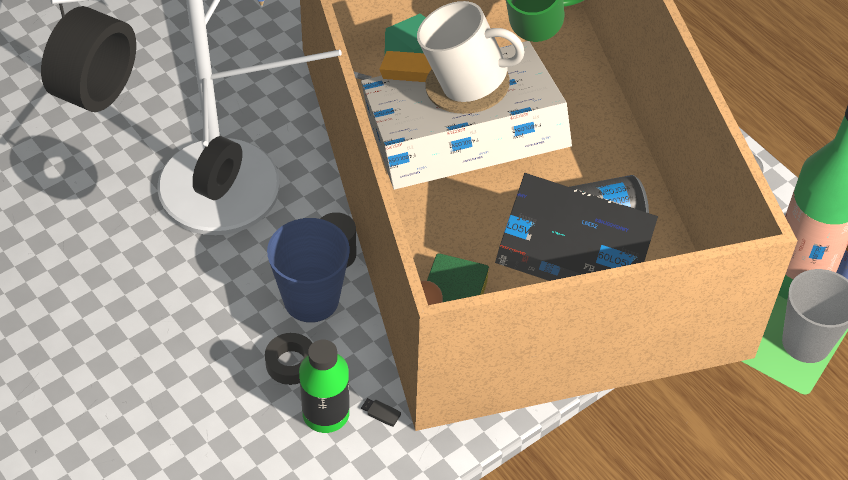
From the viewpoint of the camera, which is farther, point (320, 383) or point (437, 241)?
point (437, 241)

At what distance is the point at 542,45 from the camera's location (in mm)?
2002

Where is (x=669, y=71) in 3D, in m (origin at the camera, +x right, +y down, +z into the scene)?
(0.290, -0.199, 1.771)

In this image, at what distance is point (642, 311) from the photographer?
156.5cm

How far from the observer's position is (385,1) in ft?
6.381

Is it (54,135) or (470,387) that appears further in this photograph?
(54,135)

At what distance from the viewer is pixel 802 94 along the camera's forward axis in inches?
125.86

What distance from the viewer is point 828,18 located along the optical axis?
3341 mm

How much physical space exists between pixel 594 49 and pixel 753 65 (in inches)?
52.90

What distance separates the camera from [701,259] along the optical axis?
4.977ft

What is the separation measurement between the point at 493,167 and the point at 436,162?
6.48 inches

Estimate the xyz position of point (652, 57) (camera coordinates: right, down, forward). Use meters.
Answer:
(0.277, -0.222, 1.819)

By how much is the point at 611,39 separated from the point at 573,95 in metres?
0.090

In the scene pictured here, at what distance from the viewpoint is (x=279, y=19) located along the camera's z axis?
6.642 ft

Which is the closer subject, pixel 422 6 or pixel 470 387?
pixel 470 387

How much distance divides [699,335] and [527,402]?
20.2cm

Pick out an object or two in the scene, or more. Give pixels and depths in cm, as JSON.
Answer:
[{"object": "mug", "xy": [469, 59], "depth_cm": 167.6}]

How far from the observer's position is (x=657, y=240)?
5.924 feet
